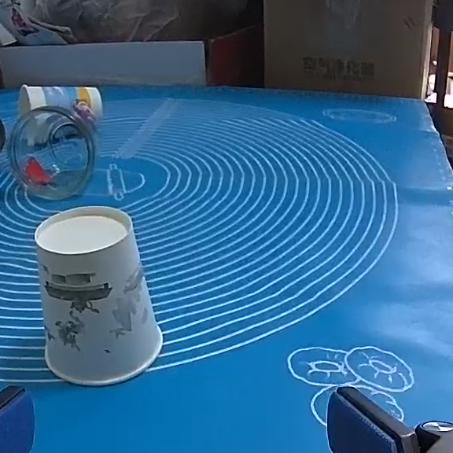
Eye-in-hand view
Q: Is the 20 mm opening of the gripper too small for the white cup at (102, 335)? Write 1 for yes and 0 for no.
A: 1
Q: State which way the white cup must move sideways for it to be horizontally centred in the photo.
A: Right
